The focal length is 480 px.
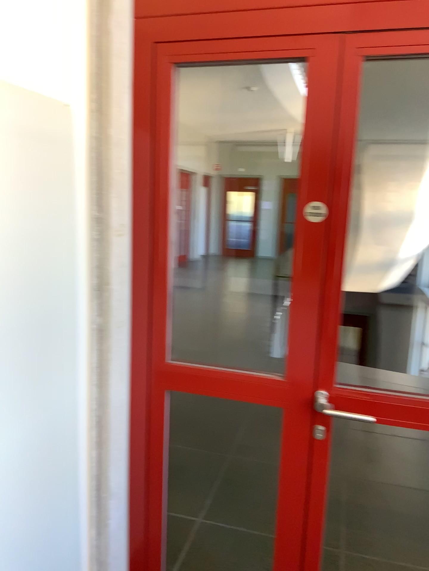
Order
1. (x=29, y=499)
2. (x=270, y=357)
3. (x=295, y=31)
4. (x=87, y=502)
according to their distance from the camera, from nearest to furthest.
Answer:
(x=295, y=31)
(x=29, y=499)
(x=87, y=502)
(x=270, y=357)

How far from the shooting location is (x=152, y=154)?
4.91ft

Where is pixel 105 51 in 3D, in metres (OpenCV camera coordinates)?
(-0.33, -0.68, 1.43)

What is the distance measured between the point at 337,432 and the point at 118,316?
2.42 meters

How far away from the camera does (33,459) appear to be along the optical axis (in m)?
1.42

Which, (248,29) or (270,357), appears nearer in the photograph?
(248,29)

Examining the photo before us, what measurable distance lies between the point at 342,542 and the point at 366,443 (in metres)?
1.09

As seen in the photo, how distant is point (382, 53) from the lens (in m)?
1.27

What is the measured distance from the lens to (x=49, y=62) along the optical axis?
147cm

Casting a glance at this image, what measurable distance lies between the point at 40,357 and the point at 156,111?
32.7 inches

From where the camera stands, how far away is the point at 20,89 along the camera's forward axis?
1260mm

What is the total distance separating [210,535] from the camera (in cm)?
235

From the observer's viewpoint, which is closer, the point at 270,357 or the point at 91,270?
the point at 91,270

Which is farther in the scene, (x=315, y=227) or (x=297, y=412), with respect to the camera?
(x=297, y=412)

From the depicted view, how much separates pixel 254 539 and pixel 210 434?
1074 millimetres

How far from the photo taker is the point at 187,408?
376cm

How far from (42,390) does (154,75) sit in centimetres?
102

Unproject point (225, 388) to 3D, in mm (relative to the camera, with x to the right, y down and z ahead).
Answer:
(39, 356, 1554)

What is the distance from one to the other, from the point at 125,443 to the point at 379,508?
1701 millimetres

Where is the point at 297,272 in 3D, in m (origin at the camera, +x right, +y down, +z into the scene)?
(0.25, -0.02, 1.45)

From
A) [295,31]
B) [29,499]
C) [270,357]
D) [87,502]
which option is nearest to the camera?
[295,31]

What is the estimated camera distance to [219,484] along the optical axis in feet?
9.15

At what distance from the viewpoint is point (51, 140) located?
1399 mm
